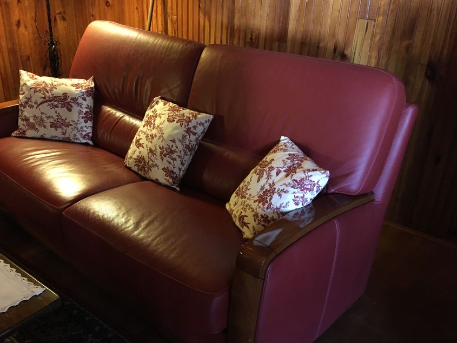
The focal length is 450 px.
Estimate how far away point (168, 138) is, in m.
2.006
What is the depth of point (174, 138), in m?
2.006
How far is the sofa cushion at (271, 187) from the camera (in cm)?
167.2
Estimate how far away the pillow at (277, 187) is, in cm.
167.2
